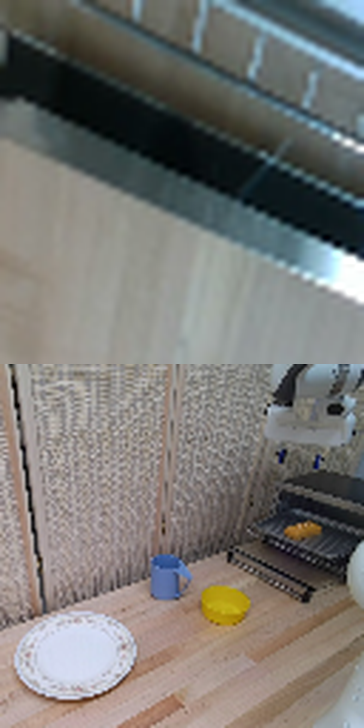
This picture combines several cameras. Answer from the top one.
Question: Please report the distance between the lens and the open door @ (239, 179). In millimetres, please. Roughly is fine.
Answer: 322 millimeters

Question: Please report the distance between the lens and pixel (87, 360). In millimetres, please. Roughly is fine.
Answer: 377 millimeters

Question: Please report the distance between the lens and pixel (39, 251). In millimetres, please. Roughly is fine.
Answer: 365 millimeters

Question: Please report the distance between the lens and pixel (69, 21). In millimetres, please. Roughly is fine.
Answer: 315 millimeters

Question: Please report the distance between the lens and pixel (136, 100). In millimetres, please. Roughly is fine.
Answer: 317 millimeters

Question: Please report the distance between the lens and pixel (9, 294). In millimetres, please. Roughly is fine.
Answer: 374 millimeters

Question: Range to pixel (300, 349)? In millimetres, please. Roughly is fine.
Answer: 361 millimeters

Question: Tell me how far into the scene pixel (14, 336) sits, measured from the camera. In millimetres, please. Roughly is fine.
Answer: 379 millimeters

